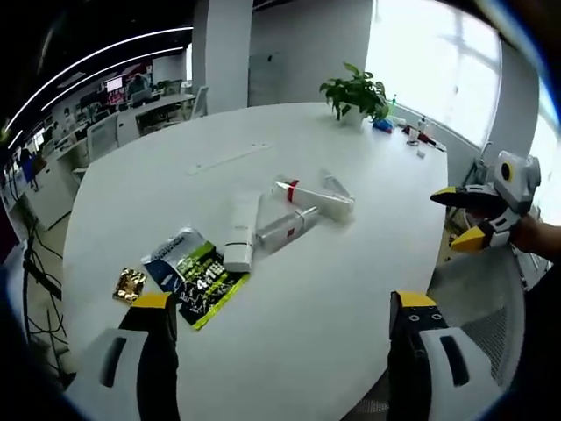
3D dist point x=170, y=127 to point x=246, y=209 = 32.1 inches
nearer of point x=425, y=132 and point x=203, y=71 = point x=425, y=132
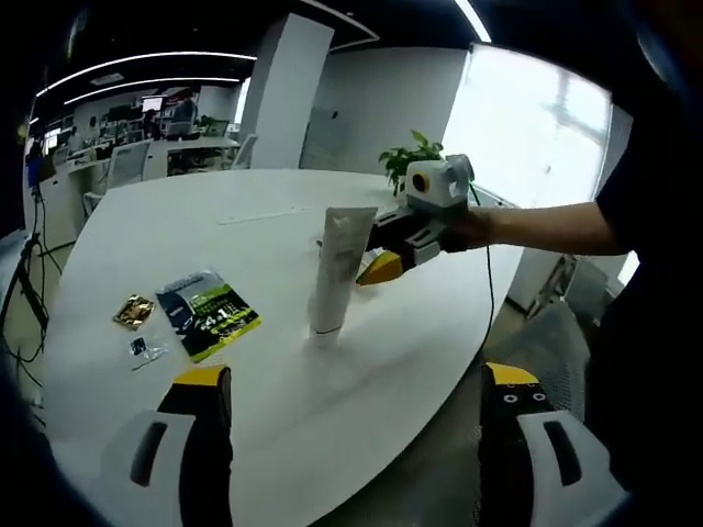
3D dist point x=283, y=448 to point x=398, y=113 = 125.9 inches
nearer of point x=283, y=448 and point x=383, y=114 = point x=283, y=448
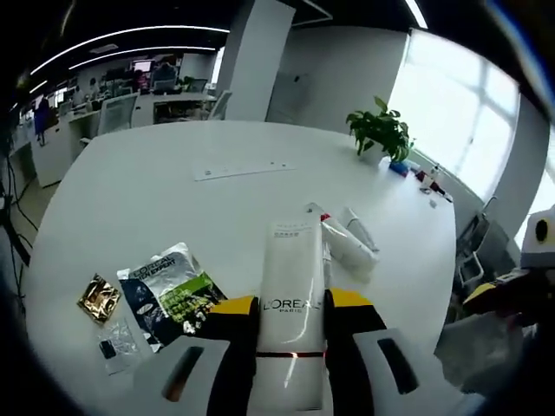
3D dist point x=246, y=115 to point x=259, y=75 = 28.3 inches
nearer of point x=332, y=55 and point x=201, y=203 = point x=201, y=203
